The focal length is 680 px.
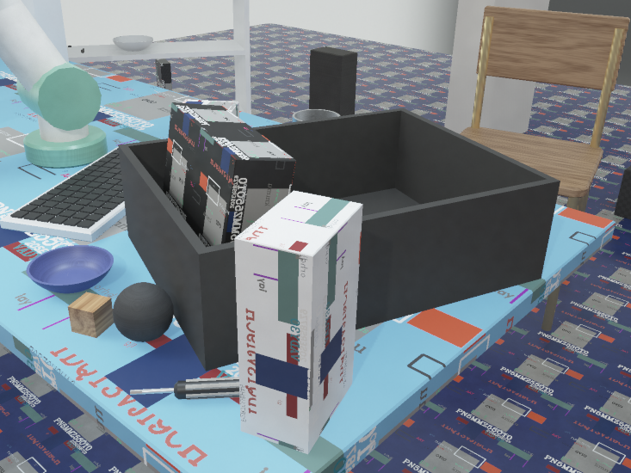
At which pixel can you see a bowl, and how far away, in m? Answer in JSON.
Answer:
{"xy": [70, 268], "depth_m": 0.765}

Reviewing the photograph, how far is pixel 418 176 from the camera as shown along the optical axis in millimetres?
945

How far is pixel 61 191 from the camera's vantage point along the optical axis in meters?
0.933

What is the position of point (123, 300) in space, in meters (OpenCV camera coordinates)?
(-0.177, 0.059, 0.626)

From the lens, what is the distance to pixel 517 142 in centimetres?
217.1

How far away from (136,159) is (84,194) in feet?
0.668

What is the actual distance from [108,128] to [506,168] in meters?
0.758

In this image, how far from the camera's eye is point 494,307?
2.373 feet

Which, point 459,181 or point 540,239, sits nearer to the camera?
point 540,239

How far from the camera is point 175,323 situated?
68.1 cm

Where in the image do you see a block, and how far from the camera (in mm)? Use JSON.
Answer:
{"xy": [90, 315], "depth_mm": 645}

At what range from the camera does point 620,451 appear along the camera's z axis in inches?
63.00

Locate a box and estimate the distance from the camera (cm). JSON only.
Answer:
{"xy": [297, 316], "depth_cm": 47.4}

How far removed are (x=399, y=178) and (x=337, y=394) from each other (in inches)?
19.14

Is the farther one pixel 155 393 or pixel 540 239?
pixel 540 239

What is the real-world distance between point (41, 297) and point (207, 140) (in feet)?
0.821

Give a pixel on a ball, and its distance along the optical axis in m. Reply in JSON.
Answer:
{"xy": [143, 312], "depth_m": 0.620}

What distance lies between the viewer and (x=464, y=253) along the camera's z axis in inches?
27.77

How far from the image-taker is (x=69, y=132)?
1056 mm

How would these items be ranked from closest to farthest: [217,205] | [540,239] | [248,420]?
[248,420], [217,205], [540,239]

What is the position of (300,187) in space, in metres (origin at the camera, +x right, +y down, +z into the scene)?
(-0.020, -0.066, 0.929)
